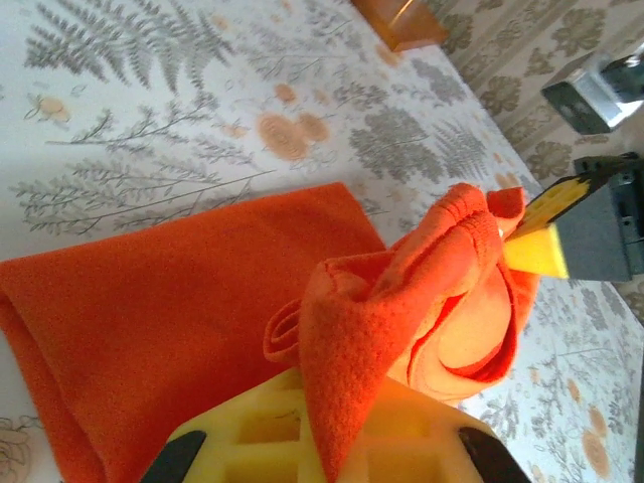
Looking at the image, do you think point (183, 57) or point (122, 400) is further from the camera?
point (183, 57)

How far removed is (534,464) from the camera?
302mm

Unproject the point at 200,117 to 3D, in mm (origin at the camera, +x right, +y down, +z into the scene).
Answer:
(-86, -86, 270)

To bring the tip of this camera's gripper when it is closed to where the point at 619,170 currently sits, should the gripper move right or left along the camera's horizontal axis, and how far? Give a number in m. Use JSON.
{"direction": "right", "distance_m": 0.160}

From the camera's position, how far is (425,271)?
79mm

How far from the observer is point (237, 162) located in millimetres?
270

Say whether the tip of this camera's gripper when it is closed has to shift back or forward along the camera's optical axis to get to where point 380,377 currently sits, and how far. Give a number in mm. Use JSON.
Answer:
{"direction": "back", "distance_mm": 26}

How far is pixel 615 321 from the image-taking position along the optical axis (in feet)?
1.791

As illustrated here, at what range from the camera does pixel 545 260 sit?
223 mm

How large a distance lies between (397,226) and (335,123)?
11.4 cm

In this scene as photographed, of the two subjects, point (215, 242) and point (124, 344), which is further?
point (215, 242)

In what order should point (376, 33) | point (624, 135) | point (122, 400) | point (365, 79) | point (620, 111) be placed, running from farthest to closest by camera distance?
point (624, 135), point (376, 33), point (365, 79), point (620, 111), point (122, 400)

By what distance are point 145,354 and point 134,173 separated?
0.107m

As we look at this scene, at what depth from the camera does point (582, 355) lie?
0.438 m

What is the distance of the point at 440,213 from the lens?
0.294ft

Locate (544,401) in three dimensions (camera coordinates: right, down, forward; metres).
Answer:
(0.198, 0.144, 0.350)

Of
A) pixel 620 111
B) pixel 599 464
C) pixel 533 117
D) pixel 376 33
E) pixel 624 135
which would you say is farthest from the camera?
pixel 533 117

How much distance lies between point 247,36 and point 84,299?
0.280m

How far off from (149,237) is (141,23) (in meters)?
0.183

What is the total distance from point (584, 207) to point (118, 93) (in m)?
0.280

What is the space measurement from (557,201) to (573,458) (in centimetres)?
24.6

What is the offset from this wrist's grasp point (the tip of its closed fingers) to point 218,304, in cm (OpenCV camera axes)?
(-5.5, -0.3, 10.2)

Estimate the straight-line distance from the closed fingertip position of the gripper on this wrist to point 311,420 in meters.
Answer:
0.030

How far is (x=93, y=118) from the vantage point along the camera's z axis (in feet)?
0.725

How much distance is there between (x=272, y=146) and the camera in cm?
29.9

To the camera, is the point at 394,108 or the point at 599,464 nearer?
the point at 599,464

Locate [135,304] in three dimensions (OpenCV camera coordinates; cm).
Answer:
(-8.5, 2.8, 17.5)
